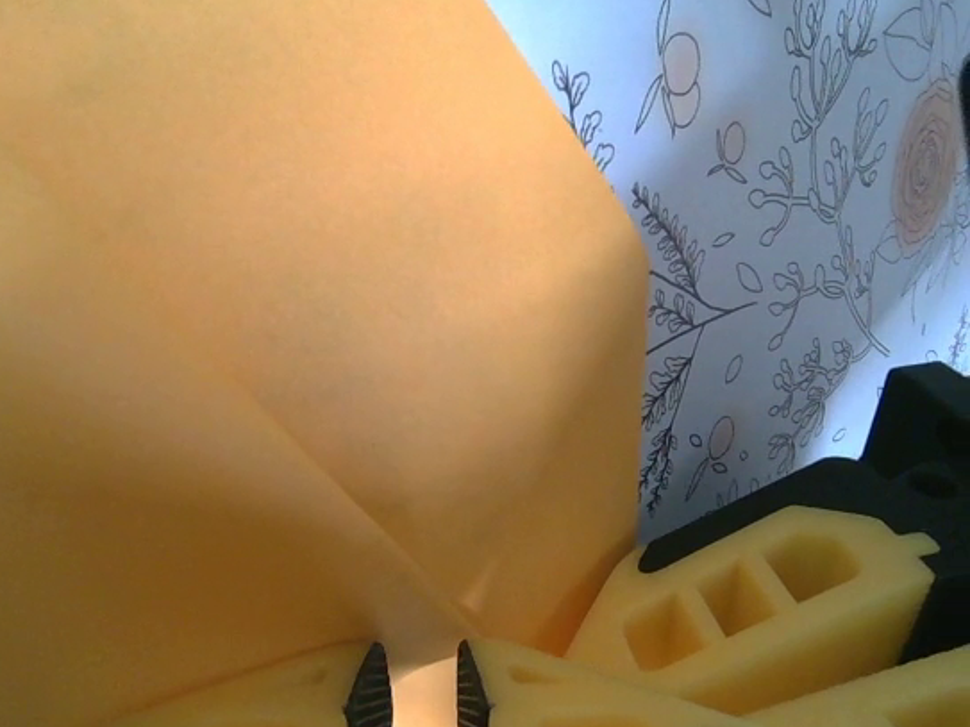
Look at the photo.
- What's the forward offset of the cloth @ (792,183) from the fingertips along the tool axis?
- 69 millimeters
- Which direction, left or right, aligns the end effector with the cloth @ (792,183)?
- right
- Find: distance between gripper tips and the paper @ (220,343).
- 52 millimeters
